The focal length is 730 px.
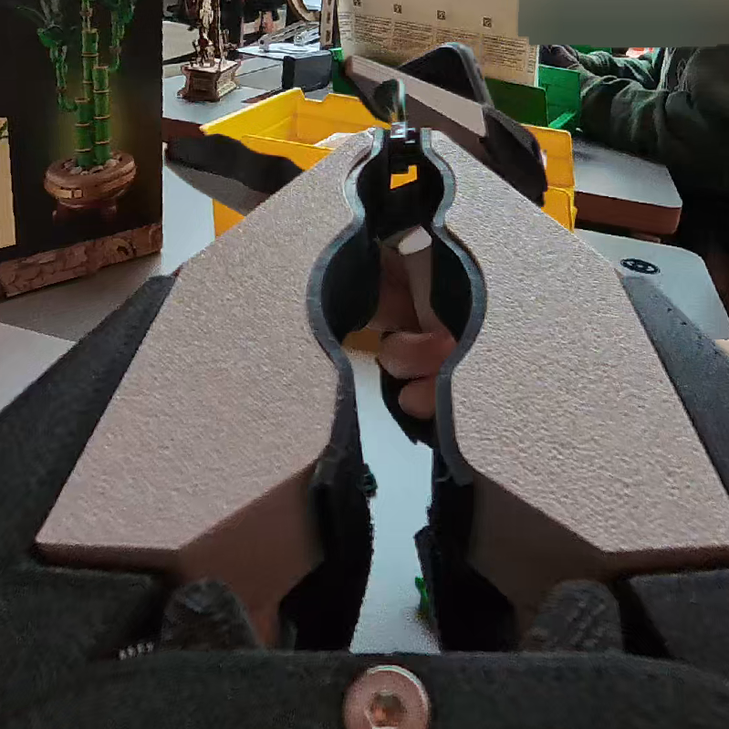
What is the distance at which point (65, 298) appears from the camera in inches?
20.10

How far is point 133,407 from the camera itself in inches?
3.23

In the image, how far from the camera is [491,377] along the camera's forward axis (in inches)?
3.25

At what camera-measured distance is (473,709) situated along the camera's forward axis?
56 millimetres

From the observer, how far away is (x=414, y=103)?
20.7cm

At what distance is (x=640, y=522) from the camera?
0.228 ft

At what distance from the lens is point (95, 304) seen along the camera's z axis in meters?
0.507

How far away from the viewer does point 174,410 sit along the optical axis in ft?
0.268
